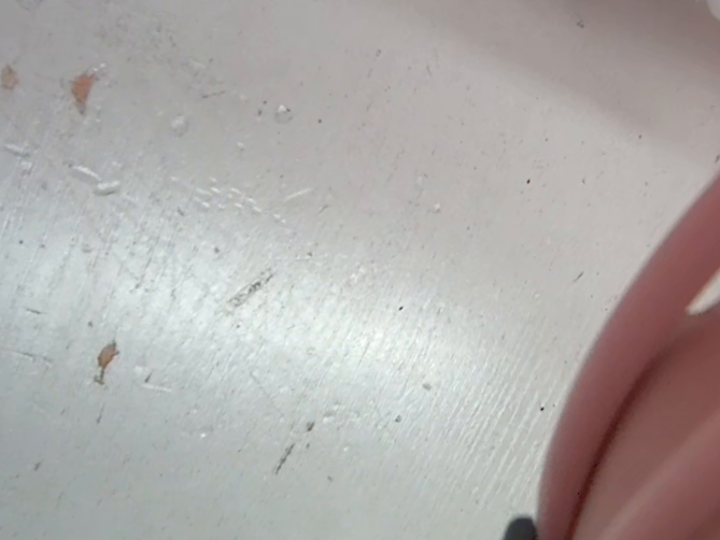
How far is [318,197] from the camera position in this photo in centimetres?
19.0

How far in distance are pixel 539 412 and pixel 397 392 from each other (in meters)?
0.053

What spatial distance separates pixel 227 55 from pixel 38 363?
81mm

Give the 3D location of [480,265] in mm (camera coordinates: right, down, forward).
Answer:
(37, -2, 212)

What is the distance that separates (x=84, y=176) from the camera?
177mm

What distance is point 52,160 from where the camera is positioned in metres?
0.174

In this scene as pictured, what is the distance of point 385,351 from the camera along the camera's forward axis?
0.219m

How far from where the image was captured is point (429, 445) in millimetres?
242

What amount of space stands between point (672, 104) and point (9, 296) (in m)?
0.174

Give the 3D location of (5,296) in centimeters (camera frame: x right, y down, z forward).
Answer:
(-7.3, 0.3, 18.8)

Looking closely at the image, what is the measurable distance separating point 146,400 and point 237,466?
0.033 meters

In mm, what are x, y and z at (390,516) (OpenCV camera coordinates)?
(14, 73, 252)

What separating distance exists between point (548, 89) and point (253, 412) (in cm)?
11.5

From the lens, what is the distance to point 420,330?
0.717 ft

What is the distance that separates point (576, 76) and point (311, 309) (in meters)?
0.093

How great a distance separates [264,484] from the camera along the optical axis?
0.762 ft

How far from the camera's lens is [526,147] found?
0.643 feet

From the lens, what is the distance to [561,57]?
18.5 cm
